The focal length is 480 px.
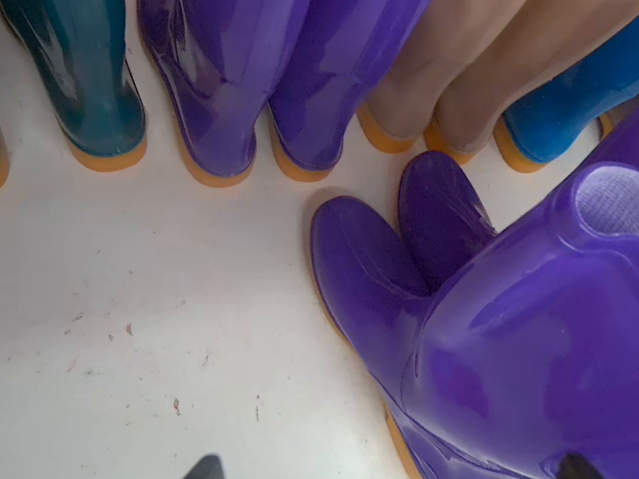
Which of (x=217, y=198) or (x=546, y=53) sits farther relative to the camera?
(x=217, y=198)

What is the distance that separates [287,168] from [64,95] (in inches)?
6.85

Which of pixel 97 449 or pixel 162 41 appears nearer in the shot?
pixel 97 449

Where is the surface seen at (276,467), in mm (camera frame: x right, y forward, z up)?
(-27, 370, -154)

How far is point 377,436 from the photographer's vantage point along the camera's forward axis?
390 millimetres

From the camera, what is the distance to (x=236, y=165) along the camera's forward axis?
408 mm

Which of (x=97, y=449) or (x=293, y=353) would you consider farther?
(x=293, y=353)

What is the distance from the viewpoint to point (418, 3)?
0.254m

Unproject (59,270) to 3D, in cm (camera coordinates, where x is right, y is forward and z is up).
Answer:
(-18.6, 39.0, -1.9)

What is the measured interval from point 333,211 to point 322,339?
0.100 m

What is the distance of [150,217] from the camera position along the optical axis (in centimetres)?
41.7

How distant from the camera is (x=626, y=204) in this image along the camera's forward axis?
167mm

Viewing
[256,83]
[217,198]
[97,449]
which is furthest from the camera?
[217,198]

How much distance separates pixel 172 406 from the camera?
372 mm

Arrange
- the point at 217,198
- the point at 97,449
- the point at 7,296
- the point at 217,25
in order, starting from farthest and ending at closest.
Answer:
1. the point at 217,198
2. the point at 7,296
3. the point at 97,449
4. the point at 217,25

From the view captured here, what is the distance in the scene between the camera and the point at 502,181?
1.679 feet

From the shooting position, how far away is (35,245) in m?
0.393

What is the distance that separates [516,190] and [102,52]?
40.9 centimetres

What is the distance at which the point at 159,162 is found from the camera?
436 millimetres

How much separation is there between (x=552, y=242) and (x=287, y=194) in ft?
0.987

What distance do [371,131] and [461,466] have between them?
0.972ft

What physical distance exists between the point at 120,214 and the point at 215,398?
156mm

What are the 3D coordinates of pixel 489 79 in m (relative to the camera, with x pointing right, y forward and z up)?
(0.154, 0.409, 0.134)
